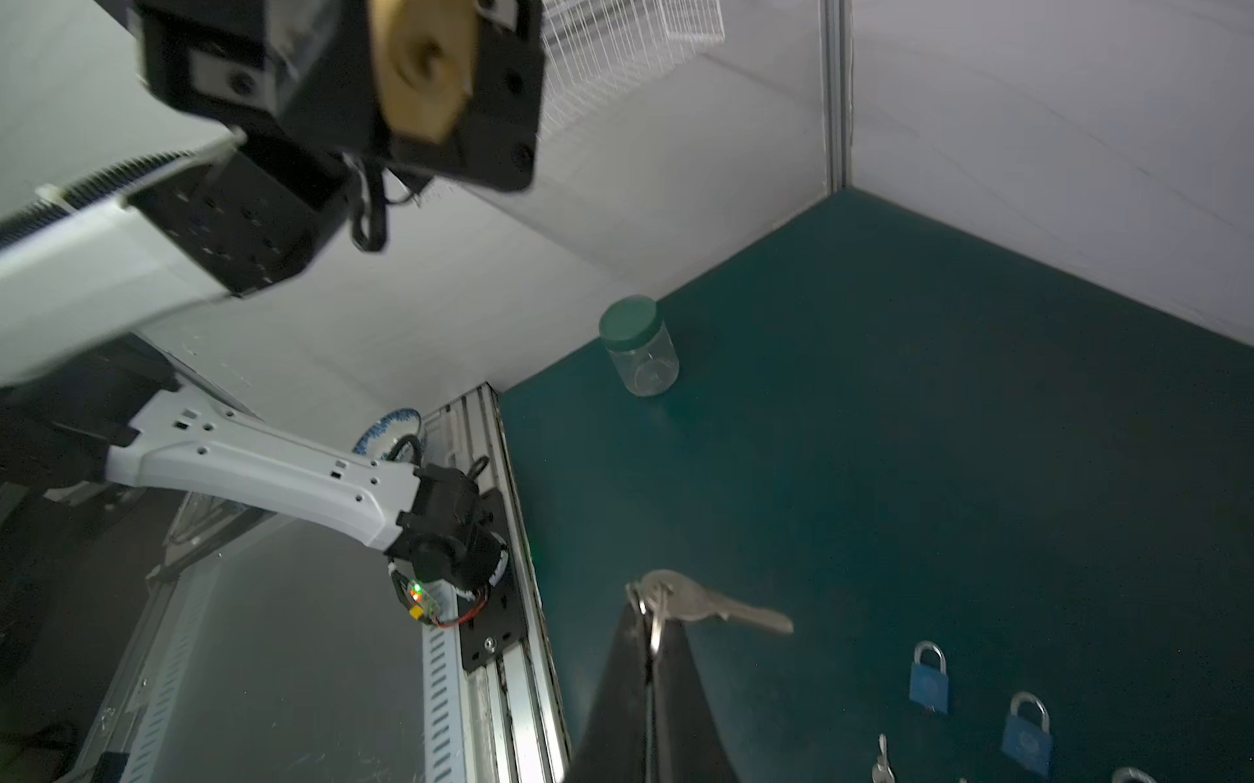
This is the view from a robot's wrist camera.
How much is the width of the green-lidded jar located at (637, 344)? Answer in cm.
8.0 cm
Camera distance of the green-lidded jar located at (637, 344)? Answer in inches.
21.6 in
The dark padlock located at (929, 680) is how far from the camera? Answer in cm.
33.1 cm
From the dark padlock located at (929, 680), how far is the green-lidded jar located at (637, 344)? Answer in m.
0.401 m
